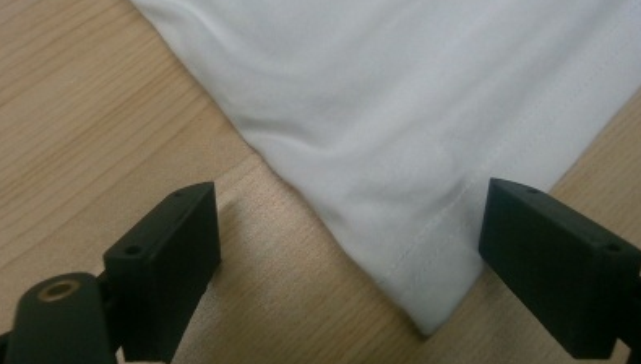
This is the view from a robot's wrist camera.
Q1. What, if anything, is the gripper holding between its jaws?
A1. The gripper is not holding anything, as its jaws are open.

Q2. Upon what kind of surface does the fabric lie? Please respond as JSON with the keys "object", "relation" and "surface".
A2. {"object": "fabric", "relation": "on", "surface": "wood-grain surface"}

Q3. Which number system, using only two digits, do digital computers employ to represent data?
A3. The binary system

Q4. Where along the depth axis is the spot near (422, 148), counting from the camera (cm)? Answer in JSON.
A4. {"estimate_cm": 11.7}

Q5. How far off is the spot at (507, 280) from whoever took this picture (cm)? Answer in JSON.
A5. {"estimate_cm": 8.5}

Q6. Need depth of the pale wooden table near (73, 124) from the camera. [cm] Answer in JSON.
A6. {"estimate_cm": 11.7}

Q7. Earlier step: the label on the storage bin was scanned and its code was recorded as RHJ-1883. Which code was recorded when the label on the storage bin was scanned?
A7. RHJ-1883

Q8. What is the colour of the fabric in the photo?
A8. The fabric is white.

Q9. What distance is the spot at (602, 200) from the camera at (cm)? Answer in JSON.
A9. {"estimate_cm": 11.9}

